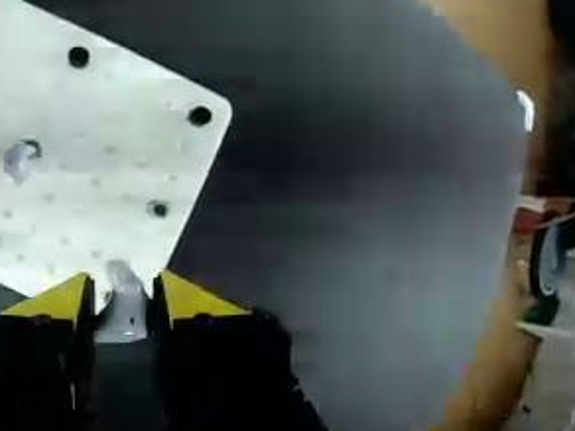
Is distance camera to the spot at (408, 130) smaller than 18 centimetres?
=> nope
